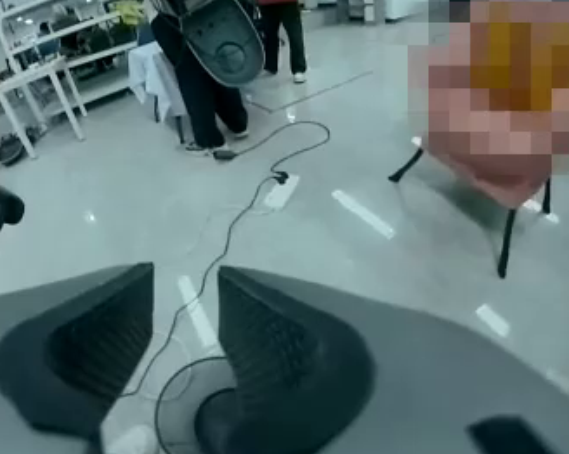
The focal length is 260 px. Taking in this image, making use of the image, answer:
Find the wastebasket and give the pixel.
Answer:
(176, 437)

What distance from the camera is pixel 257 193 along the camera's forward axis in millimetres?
1261

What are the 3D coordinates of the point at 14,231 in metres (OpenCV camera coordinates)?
(-1.516, 0.159, 1.048)

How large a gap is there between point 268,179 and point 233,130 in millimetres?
471

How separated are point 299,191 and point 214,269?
532mm

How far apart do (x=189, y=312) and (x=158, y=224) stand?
1.535 feet

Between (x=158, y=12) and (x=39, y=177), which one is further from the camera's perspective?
(x=39, y=177)

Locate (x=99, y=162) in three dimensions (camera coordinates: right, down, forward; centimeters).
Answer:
(-128.0, -39.9, 150.3)

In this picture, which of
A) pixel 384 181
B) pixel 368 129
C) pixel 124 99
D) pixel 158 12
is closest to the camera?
pixel 158 12

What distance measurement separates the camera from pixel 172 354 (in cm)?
78.9

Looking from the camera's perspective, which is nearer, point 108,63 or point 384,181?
point 384,181

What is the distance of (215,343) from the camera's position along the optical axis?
0.825m

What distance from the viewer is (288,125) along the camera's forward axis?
167.5cm

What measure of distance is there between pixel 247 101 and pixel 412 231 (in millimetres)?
1586

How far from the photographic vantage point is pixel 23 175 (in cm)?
141.0

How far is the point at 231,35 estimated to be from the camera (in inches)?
37.32

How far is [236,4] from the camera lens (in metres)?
0.865

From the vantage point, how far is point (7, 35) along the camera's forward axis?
3.779 ft
